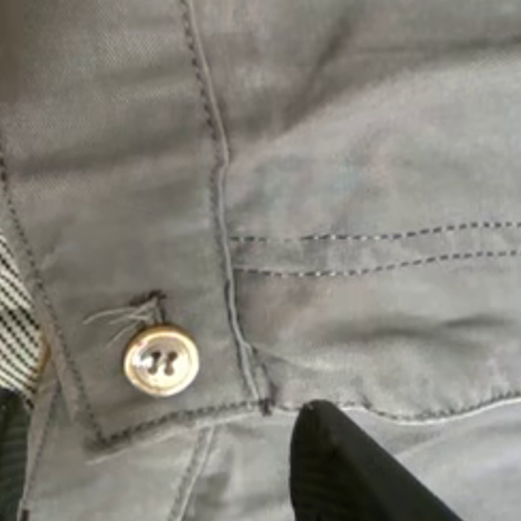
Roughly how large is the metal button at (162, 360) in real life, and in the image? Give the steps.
Physical span ~ 1.6 cm
Edges: (124, 360), (197, 360)
Span in the image = 197 - 124 = 73 px
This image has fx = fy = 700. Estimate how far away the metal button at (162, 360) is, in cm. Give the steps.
Depth = focal length * physical span / span in the image = 700 * 1.6 / 73 = 15.3 cm
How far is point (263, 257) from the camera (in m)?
0.146
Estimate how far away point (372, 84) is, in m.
0.137
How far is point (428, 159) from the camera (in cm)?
14.6
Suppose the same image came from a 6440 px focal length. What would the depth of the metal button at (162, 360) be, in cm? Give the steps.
Depth = focal length * physical span / span in the image = 6440 * 1.6 / 73 = 141.2 cm
